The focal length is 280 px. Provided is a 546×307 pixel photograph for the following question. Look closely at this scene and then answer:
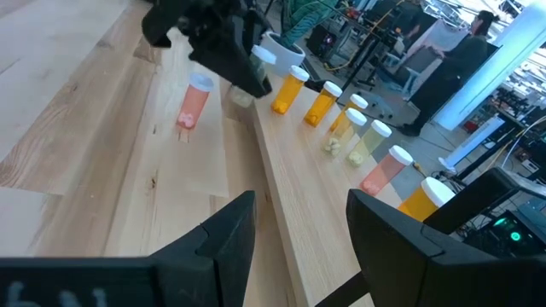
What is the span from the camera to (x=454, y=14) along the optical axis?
3718 millimetres

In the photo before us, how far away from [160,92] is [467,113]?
4700 millimetres

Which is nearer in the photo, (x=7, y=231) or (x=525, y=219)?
(x=7, y=231)

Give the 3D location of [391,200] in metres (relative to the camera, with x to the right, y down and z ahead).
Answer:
(0.142, 0.057, 0.341)

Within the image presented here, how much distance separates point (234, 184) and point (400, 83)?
13.657ft

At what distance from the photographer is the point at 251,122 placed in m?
0.416

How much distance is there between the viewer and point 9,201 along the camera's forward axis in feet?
0.597

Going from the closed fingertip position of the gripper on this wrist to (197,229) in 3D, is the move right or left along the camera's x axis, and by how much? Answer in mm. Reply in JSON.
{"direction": "left", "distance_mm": 31}

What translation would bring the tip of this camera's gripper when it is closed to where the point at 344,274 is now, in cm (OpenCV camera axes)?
(4.1, 7.3, 10.3)

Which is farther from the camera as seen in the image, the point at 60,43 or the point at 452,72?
the point at 452,72

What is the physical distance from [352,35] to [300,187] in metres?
4.157

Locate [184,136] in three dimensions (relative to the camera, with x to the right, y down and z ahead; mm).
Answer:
(-107, -22, 318)

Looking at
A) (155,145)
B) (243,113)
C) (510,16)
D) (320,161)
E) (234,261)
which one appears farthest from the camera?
(510,16)

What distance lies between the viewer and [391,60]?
3881 millimetres

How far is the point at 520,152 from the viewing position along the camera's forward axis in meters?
2.589

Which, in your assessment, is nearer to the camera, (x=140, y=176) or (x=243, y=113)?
(x=140, y=176)

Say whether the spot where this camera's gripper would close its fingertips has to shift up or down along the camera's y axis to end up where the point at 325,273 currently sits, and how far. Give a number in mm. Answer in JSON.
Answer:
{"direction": "down", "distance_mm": 69}

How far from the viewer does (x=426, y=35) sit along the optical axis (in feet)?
12.286

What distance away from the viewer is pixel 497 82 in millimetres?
3665

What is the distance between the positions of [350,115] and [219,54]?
16.3cm

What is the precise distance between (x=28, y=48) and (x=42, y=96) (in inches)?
3.61

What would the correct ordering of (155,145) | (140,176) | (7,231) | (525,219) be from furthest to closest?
1. (525,219)
2. (155,145)
3. (140,176)
4. (7,231)

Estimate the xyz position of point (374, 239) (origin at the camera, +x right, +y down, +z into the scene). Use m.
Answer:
(0.029, 0.025, 0.081)

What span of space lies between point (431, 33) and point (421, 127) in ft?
4.186

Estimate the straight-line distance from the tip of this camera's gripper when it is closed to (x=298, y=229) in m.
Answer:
0.123

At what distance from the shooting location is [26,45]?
30.4cm

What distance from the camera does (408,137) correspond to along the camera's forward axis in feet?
11.639
